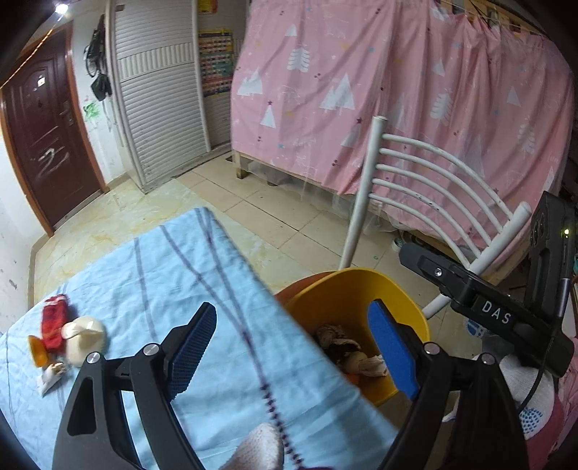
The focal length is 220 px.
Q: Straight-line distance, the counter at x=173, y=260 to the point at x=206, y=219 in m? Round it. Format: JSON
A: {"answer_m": 0.08}
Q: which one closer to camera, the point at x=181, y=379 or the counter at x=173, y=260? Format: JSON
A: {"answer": "point at x=181, y=379"}
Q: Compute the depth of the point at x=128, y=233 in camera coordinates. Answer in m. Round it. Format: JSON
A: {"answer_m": 1.31}
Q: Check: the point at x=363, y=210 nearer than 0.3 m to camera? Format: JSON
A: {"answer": false}
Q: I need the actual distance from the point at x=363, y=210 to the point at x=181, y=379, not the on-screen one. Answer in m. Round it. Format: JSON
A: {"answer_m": 0.50}
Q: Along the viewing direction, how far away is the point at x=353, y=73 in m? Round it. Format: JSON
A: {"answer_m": 0.83}
